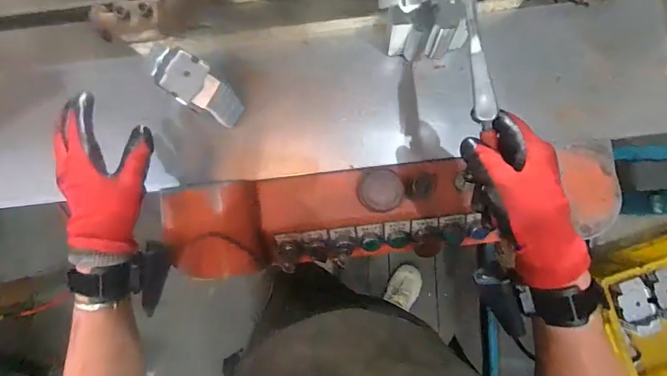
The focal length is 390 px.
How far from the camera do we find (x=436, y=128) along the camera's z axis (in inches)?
21.68

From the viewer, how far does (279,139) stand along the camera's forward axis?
0.561m

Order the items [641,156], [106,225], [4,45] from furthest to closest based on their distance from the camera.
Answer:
[641,156] > [4,45] > [106,225]

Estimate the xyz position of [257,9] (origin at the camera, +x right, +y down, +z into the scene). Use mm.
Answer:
(-106, -248, 541)

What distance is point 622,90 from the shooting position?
52.0 cm

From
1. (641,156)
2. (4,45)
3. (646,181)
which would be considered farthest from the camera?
(646,181)

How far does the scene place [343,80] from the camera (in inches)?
21.96

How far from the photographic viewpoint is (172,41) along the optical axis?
0.532m

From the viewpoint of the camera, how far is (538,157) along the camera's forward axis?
329mm

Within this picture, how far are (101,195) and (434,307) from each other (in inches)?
45.63

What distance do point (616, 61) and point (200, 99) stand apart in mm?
554

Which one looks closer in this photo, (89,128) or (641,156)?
(89,128)

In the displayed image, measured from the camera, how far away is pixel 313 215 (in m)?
0.556

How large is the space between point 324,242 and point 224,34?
321mm

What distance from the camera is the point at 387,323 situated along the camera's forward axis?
45.4cm

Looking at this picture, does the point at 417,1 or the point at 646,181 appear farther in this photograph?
the point at 646,181

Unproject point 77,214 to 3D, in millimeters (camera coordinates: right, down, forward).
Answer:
(-252, 26, 383)

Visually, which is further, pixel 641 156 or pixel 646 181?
pixel 646 181

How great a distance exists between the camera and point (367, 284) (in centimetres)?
128.1

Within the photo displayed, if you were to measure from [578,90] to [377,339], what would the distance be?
1.408 ft

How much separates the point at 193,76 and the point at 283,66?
137 mm

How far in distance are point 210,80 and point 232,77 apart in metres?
0.103

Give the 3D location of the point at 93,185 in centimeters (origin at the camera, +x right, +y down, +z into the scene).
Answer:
(-23.4, -0.2, 37.9)
